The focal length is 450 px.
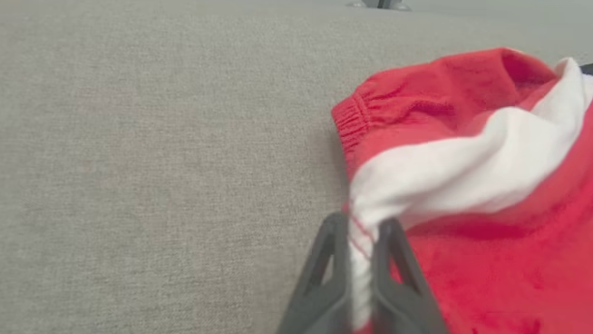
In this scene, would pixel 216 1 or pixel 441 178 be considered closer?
pixel 441 178

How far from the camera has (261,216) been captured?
0.665 feet

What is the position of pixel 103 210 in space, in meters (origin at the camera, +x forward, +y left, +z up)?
(0.200, 0.079, -0.018)

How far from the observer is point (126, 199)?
0.205 metres

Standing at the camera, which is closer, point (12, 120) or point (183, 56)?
point (12, 120)

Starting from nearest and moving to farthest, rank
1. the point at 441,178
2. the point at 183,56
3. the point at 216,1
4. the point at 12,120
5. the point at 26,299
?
the point at 441,178, the point at 26,299, the point at 12,120, the point at 183,56, the point at 216,1

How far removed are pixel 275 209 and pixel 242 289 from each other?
4.1 cm

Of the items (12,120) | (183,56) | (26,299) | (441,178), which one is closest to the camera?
(441,178)

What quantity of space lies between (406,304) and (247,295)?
11.3cm

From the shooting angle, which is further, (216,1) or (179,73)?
(216,1)

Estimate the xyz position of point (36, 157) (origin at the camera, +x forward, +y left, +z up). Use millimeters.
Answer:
(218, 115, 4)

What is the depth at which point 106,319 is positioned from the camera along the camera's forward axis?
0.168 meters

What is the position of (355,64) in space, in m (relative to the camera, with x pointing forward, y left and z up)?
(0.301, -0.040, 0.068)

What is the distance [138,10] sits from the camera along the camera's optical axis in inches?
12.92

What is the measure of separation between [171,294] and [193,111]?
10.7cm

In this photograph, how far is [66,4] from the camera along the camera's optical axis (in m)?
0.323

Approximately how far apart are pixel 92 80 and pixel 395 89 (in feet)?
0.545

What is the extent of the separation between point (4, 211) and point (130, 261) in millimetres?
57

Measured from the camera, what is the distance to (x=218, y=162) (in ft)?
0.733

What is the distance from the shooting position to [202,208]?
204 mm

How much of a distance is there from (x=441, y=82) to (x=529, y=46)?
0.211 meters

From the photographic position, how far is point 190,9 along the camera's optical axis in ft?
1.104

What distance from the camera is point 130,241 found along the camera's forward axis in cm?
18.9
